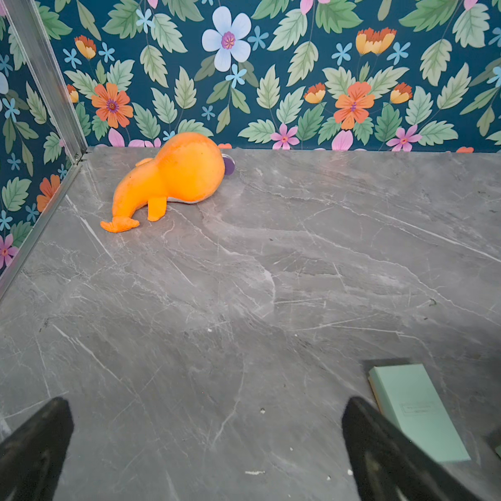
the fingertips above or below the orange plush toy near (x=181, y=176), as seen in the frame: Below
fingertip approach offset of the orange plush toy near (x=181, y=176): 15.2 inches
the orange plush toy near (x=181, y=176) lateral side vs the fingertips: Left
